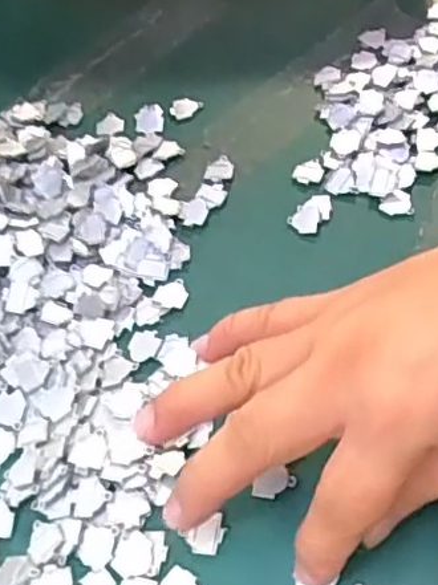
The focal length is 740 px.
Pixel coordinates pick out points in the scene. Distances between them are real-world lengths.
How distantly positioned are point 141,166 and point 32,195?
5.3 centimetres

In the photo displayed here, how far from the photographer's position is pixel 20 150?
1.219ft

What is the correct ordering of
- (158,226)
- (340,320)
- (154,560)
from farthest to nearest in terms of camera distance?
(158,226), (154,560), (340,320)

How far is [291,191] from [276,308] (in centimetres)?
10.0

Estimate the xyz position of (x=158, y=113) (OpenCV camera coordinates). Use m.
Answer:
(-0.031, -0.094, 0.390)

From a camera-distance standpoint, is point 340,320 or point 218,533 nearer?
point 340,320

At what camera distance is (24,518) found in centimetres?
28.9

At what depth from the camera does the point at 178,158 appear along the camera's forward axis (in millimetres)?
373

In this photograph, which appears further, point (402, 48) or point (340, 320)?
point (402, 48)

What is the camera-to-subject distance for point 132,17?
446 mm

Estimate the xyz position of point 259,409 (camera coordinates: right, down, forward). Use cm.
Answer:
(1.3, 3.6, 23.4)

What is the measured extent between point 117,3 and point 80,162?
14.8 cm

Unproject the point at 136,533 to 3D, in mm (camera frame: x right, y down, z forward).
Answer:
(-28, 84, 275)

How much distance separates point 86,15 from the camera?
1.522 ft

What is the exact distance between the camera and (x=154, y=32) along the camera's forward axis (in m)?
0.428

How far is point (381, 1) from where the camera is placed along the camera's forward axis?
1.335ft

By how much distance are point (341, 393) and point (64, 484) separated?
12.1cm

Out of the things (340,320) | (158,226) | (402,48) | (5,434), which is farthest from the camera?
(402,48)

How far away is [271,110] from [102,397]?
0.561ft

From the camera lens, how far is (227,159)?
36.3 centimetres

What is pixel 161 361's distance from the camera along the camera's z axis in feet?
1.025

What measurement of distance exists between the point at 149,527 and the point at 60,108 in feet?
0.749

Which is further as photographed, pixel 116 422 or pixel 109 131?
pixel 109 131
